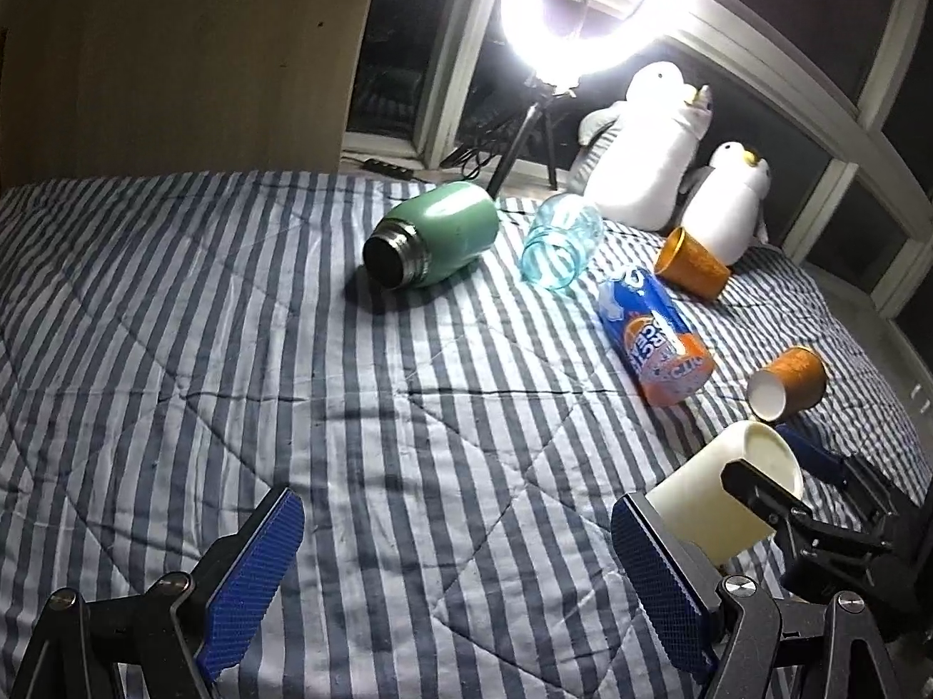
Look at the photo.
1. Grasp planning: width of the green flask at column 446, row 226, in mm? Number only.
72
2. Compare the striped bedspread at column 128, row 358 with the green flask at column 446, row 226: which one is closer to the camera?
striped bedspread
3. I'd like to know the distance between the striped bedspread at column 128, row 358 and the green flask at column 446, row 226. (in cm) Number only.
26.3
